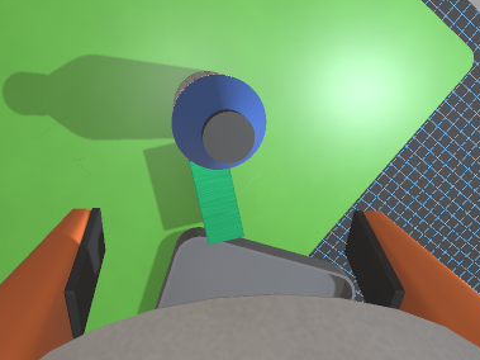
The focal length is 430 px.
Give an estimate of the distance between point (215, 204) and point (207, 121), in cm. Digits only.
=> 15.8
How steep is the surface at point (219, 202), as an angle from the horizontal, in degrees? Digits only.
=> 0
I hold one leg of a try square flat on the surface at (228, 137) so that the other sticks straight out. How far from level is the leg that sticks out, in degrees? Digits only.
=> 90
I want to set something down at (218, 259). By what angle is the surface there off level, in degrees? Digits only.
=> 0
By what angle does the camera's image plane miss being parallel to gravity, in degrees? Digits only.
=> 73
